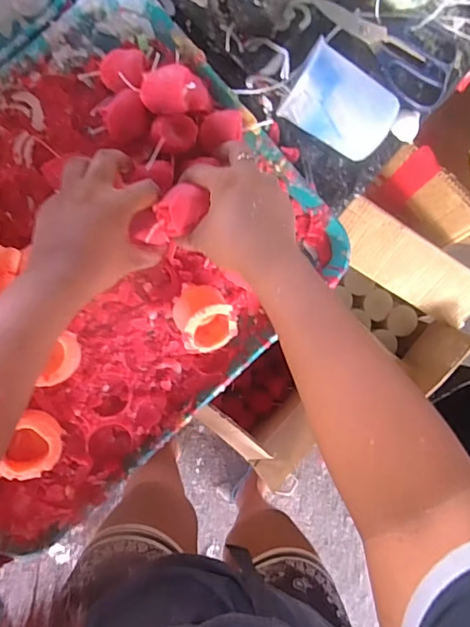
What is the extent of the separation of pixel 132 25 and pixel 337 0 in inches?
8.06

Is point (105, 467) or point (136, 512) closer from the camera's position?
point (105, 467)

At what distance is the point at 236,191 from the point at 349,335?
144 millimetres

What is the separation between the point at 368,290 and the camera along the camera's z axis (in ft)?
2.836

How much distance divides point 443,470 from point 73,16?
1.535 feet

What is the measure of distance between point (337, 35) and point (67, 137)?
0.285 m

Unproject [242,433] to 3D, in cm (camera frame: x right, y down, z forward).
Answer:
(1.4, 22.7, 89.5)

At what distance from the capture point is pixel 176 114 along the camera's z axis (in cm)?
41.0

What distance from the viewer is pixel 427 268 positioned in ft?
2.477

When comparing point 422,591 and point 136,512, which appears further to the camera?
point 136,512

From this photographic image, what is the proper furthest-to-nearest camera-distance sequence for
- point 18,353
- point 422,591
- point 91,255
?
point 91,255 > point 18,353 > point 422,591

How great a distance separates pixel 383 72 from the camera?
0.478 meters

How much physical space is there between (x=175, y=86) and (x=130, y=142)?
6.5 centimetres

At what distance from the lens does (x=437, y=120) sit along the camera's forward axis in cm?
96.0

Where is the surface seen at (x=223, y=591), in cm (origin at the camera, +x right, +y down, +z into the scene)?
(-0.9, 23.5, 40.0)

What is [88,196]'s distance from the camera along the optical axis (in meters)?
0.362

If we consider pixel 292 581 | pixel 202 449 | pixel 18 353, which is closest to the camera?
pixel 18 353

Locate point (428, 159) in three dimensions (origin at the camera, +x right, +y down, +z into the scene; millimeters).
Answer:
(286, -227, 698)

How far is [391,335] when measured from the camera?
34.26 inches

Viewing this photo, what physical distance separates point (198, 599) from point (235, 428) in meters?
0.506

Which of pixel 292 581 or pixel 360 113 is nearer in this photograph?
pixel 360 113

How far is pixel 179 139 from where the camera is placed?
1.368 feet

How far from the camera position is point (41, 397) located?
0.438m
